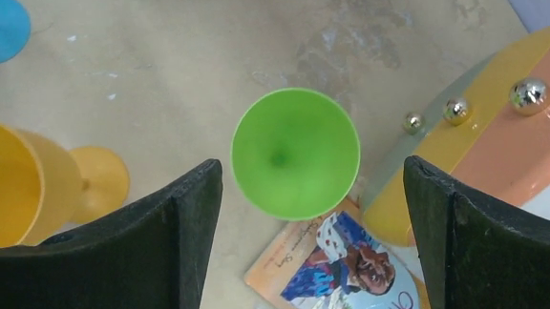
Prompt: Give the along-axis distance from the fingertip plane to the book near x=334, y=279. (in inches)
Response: 1.3

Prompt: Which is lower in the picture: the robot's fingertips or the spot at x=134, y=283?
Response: the spot at x=134, y=283

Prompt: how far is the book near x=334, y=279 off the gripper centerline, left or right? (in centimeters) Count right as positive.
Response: 2.5

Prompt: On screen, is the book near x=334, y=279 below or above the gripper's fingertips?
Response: below

